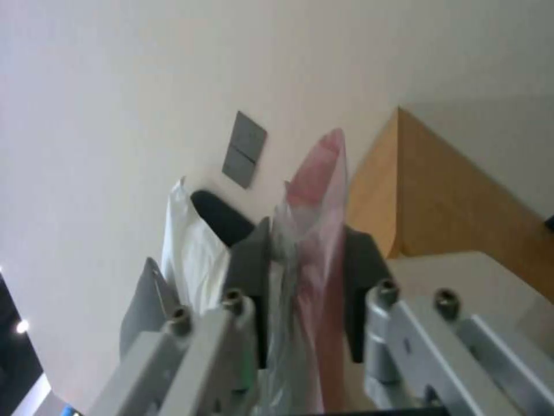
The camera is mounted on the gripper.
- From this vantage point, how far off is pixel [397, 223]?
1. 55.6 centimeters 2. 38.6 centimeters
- 2
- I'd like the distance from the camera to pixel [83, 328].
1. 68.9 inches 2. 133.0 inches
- 1
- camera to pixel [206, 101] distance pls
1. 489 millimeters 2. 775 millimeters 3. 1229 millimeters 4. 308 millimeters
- 2
